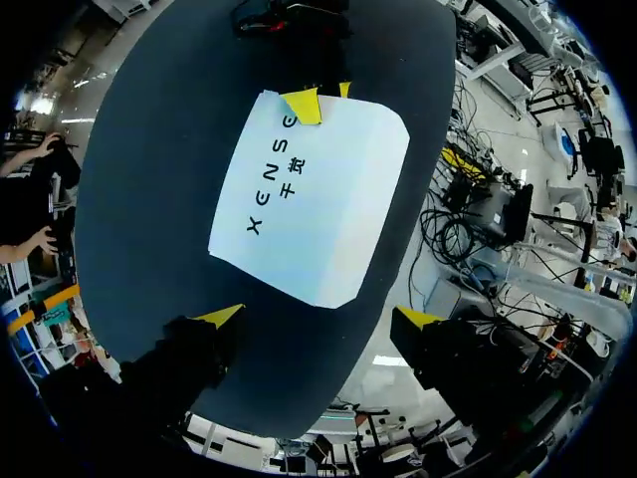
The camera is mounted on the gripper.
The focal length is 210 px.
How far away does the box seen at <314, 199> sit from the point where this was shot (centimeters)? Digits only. 18.0
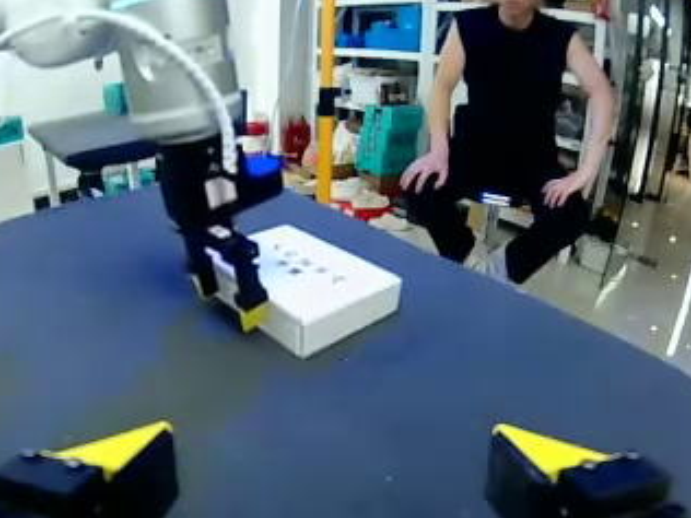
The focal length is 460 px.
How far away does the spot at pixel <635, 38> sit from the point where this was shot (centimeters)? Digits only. 189.5
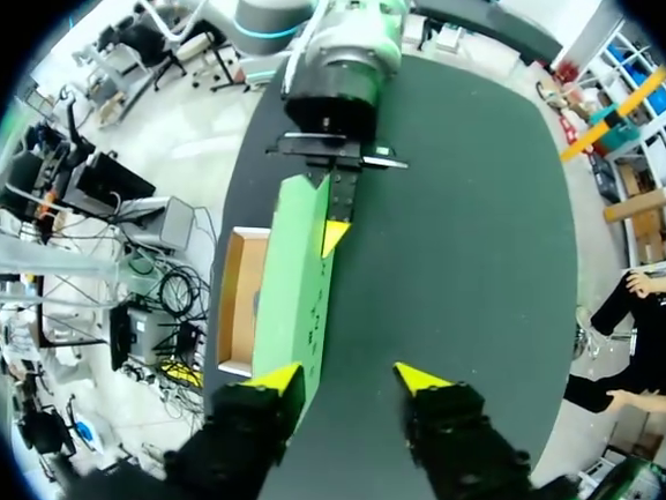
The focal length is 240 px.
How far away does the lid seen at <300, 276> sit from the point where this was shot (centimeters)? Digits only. 16.8
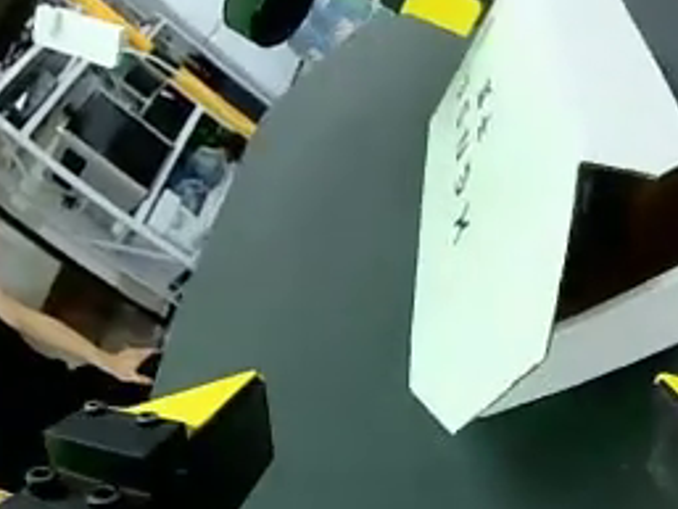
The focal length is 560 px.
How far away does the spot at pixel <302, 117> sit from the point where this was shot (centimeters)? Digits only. 76.0
